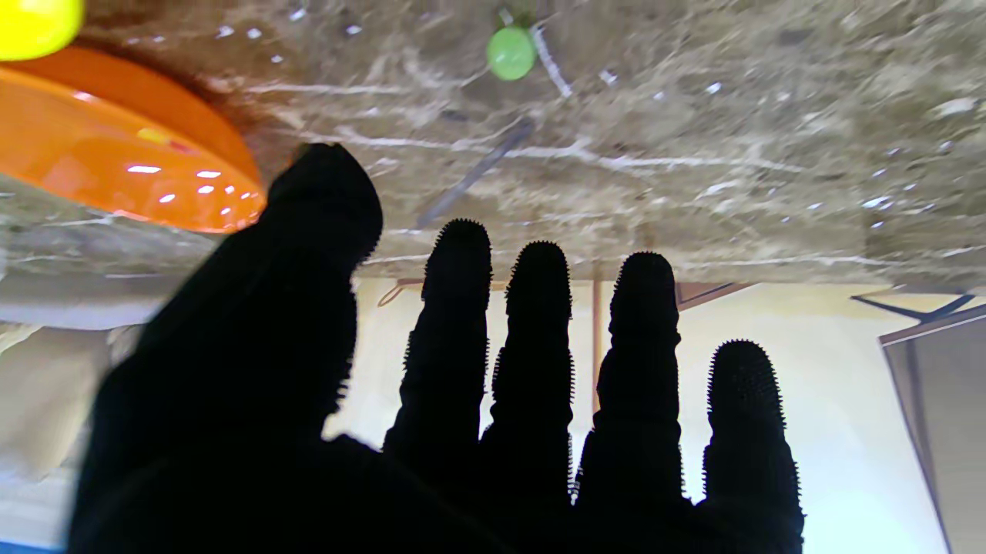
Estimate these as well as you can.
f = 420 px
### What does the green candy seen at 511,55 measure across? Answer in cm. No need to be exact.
2cm

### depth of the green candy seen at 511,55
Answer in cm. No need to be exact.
17cm

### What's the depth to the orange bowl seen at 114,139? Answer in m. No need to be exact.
0.24m

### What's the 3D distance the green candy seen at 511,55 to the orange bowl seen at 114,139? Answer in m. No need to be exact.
0.24m

